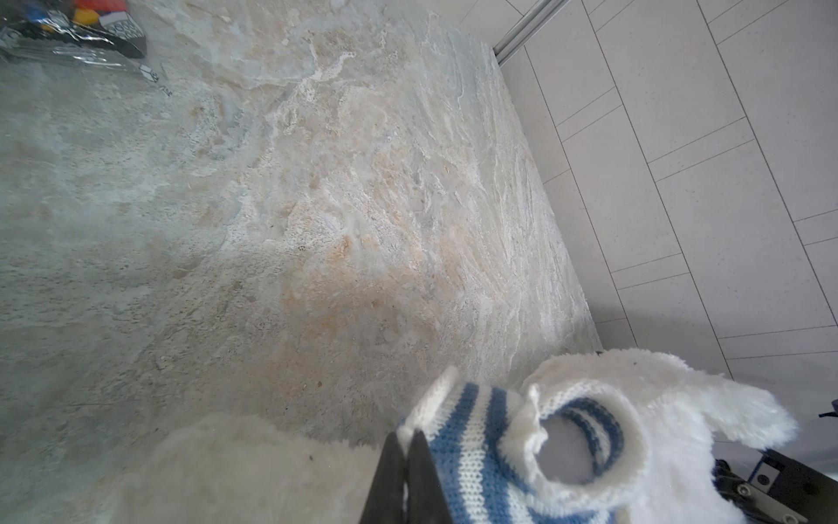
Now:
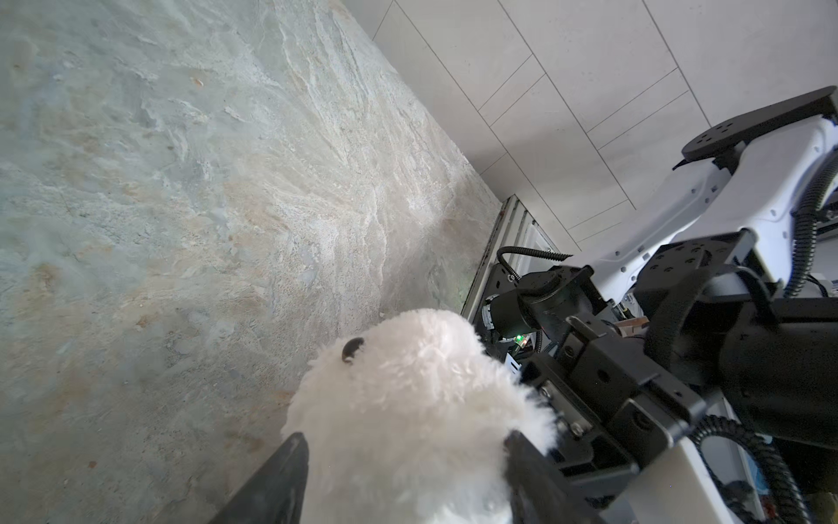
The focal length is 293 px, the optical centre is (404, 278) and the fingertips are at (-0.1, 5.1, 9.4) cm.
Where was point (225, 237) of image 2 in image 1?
[431, 274]
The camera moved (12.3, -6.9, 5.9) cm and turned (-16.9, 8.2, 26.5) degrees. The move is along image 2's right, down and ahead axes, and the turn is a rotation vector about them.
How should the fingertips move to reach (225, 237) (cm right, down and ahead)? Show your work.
Same point in image 1: (431, 274)
Lens distortion: small
With the camera's turn undone = (431, 274) rotated by (16.9, -8.2, -26.5) degrees = (365, 185)
Disparity in x = 365 - 225 = 140 px
Pixels from centre = 365 - 404 = -39 px
Depth = (focal length * move right - pixels from centre * move ahead) / disparity = (293 * 12.3 - (-39) * 5.9) / 140 = (3603.9 - (-230.1)) / 140 = 3834 / 140 = 27.4 cm
Right of the camera ~ -16.7 cm
Down from the camera ~ -3.6 cm
From the fingertips = (right, down, depth) - fingertips = (-16.7, -3.6, 27.4) - (-0.1, 5.1, 9.4) = (-16.6, -8.7, 18.0) cm
If I closed now, would that point be between the fingertips? no
